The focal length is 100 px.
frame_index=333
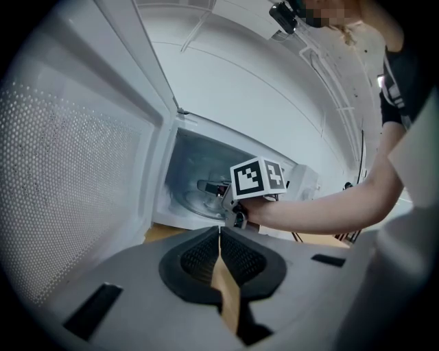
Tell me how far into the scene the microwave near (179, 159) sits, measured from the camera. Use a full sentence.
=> Along the camera's viewing axis, the microwave near (179, 159) is 42.2 cm out.
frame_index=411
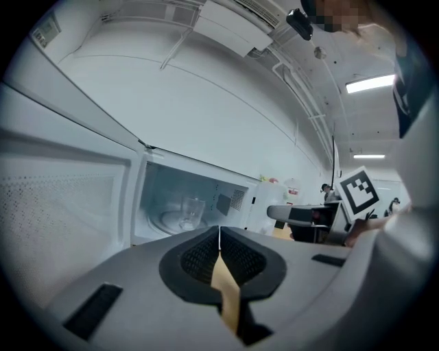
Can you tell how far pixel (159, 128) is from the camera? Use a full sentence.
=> Pixel (159, 128) lies at roughly 86.1 cm from the camera.
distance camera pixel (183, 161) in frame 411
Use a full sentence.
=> Relative to the camera, pixel (183, 161) in frame 411 sits at a depth of 22.5 cm.
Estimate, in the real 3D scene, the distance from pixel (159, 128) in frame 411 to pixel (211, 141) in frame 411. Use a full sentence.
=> The vector from pixel (159, 128) in frame 411 to pixel (211, 141) in frame 411 has a length of 54.0 cm.
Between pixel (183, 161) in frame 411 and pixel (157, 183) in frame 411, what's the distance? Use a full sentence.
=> The vector from pixel (183, 161) in frame 411 to pixel (157, 183) in frame 411 has a length of 29.0 cm.
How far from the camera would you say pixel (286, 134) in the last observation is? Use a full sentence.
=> The distance between the camera and pixel (286, 134) in the last observation comes out to 178.6 cm.
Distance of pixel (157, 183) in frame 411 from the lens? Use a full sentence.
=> The range from the camera to pixel (157, 183) in frame 411 is 42.8 cm.
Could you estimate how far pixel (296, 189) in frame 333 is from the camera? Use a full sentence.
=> The camera sees pixel (296, 189) in frame 333 at a depth of 25.1 cm.
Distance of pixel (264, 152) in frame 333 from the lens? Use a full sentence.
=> The depth of pixel (264, 152) in frame 333 is 22.8 cm.
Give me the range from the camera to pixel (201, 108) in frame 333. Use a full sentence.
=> The camera sees pixel (201, 108) in frame 333 at a depth of 59.4 cm.
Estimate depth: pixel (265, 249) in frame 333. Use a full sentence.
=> Pixel (265, 249) in frame 333 appears at a camera distance of 6.0 cm.
